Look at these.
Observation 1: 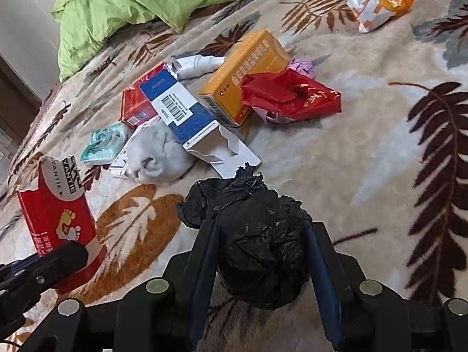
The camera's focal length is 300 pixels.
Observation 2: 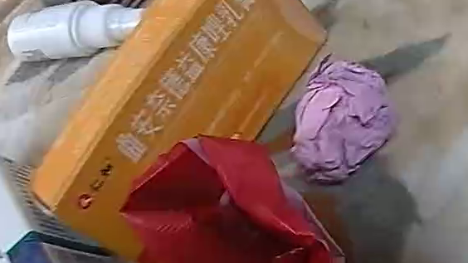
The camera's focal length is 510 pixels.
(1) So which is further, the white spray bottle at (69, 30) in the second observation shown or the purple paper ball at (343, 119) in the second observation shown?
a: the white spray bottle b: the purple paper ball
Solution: a
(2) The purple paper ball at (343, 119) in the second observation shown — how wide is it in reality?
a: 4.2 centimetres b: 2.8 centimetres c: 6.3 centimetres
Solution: b
